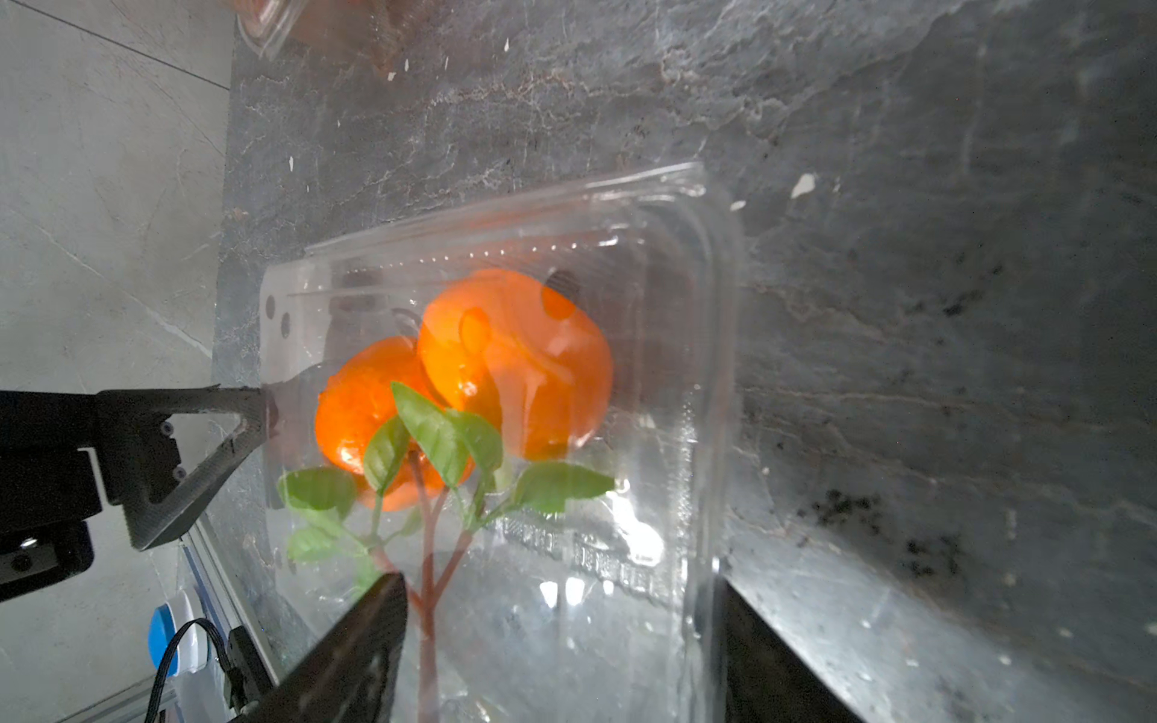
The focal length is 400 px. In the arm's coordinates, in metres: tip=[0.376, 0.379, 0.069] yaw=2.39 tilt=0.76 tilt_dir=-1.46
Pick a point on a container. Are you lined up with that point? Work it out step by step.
Container: pixel (540, 638)
Where the gripper would land if it went straight down: (649, 523)
Gap right in the image ≈ -0.046 m
Gap up in the image ≈ -0.054 m
Image right, in the arm's axes = (cos(yaw), sin(yaw)) = (cos(2.39), sin(2.39)) = (-0.731, 0.683)
Image up, in the arm's axes = (-sin(yaw), cos(yaw)) = (-0.683, -0.731)
Move = gap right * image right + gap up * image up = -0.046 * (-0.731, 0.683) + (-0.054) * (-0.683, -0.731) = (0.071, 0.008) m
Goal = tip + move = (0.376, 0.379) + (0.071, 0.008) = (0.447, 0.387) m
Length of the move = sqrt(0.071^2 + 0.008^2) = 0.071 m
Lined up (within 0.02 m)? 0.071 >= 0.02, so no
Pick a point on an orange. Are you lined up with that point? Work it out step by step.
Orange: pixel (528, 387)
Where the gripper would land if it went straight down: (649, 523)
Gap right in the image ≈ -0.014 m
Gap up in the image ≈ 0.044 m
Image right, in the arm's axes = (cos(yaw), sin(yaw)) = (cos(2.39), sin(2.39)) = (-0.731, 0.683)
Image up, in the arm's axes = (-sin(yaw), cos(yaw)) = (-0.683, -0.731)
Move = gap right * image right + gap up * image up = -0.014 * (-0.731, 0.683) + 0.044 * (-0.683, -0.731) = (-0.020, -0.042) m
Goal = tip + move = (0.376, 0.379) + (-0.020, -0.042) = (0.356, 0.337) m
Length of the move = sqrt((-0.020)^2 + (-0.042)^2) = 0.047 m
Lined up (within 0.02 m)? 0.047 >= 0.02, so no
